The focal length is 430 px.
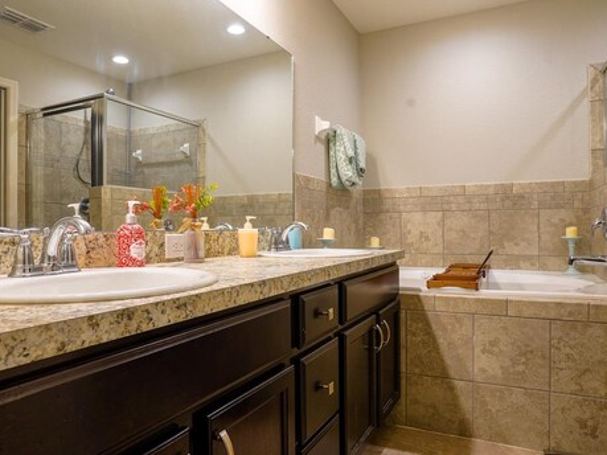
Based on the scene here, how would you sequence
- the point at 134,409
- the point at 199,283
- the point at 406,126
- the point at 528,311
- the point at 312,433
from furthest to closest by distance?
the point at 406,126
the point at 528,311
the point at 312,433
the point at 199,283
the point at 134,409

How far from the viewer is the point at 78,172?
114 cm

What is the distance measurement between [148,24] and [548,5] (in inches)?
105

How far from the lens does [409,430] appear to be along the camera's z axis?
6.91ft

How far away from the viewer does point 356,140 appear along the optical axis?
2783mm

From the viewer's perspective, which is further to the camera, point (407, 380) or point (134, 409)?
point (407, 380)

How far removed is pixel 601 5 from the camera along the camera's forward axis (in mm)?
2693

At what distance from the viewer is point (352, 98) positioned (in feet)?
10.4

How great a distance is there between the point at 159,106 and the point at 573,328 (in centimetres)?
191

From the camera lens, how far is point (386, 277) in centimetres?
184

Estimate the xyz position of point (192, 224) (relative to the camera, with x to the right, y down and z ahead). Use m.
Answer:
(-0.36, -0.01, 1.39)

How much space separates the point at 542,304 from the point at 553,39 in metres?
1.92

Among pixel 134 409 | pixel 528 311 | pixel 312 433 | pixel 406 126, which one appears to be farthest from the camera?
pixel 406 126

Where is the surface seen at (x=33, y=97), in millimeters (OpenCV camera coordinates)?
(-648, -313, 1030)

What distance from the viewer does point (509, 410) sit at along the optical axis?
194 centimetres

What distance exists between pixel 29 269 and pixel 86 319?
49 centimetres

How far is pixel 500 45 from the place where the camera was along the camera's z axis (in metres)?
2.94

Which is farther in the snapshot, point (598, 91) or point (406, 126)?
point (406, 126)

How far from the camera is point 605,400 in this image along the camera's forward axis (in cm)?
179

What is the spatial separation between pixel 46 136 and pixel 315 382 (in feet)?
3.07

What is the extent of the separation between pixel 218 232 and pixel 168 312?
102 centimetres

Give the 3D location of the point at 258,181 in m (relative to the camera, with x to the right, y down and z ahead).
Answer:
(-0.21, -0.21, 1.95)

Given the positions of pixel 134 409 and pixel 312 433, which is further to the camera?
pixel 312 433
